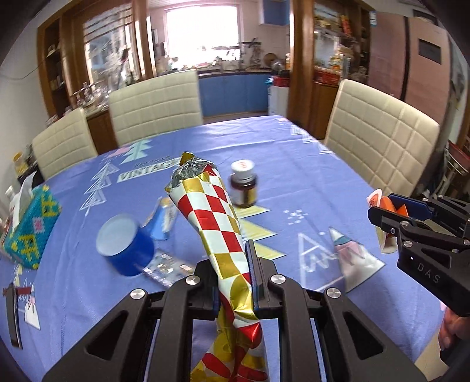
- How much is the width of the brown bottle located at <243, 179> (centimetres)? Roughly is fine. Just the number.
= 4
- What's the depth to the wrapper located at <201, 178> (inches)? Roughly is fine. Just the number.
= 4
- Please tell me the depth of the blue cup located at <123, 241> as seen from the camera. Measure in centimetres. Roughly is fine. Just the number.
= 19
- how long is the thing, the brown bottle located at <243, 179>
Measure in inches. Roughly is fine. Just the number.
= 3
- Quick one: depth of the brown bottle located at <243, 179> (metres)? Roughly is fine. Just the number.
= 0.26
